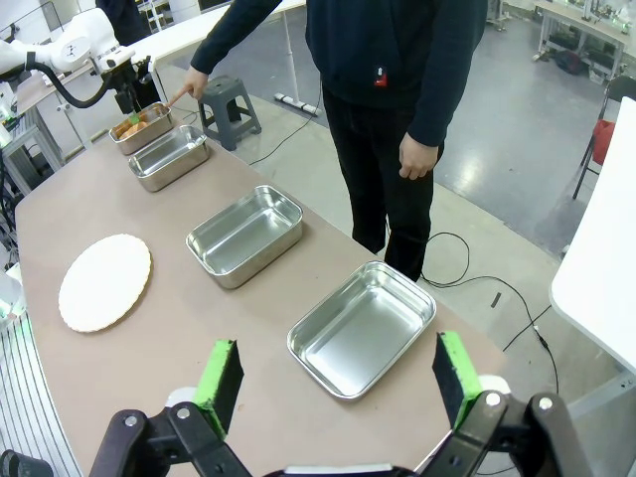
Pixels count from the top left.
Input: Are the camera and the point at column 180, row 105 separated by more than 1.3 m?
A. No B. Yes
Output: B.
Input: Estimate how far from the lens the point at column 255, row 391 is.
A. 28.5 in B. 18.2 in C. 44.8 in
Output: B.
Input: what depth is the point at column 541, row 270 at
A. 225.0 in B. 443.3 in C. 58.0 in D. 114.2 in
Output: C.
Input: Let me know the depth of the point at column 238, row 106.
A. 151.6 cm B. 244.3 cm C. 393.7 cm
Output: B.
